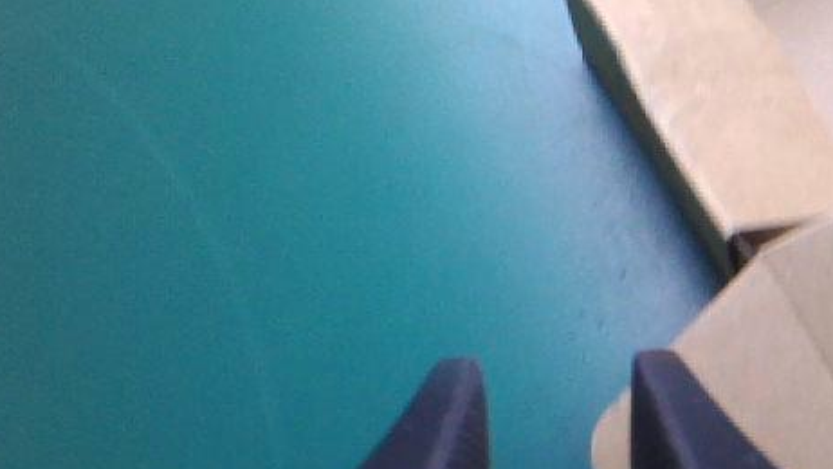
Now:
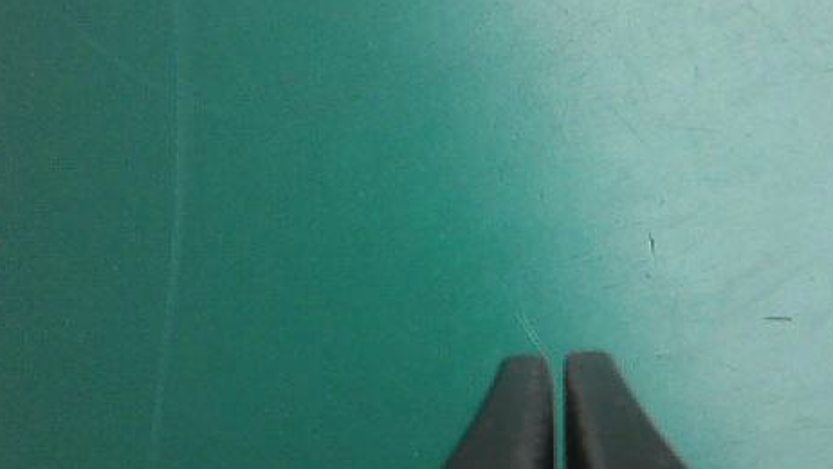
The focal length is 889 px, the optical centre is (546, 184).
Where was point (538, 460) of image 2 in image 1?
on the gripper
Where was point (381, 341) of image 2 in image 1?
out of view
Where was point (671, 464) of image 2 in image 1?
on the gripper
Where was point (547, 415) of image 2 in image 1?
on the gripper
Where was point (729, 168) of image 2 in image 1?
out of view
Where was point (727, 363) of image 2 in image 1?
out of view
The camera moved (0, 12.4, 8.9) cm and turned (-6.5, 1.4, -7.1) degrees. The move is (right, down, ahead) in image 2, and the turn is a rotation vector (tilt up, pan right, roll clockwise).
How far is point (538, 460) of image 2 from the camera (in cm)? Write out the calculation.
Same point in image 1: it moves with the camera, so can't triangulate
Depth ≈ 9.2 cm
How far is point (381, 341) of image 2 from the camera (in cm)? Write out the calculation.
Same point in image 1: out of view, so can't triangulate
Depth ≈ 31.4 cm
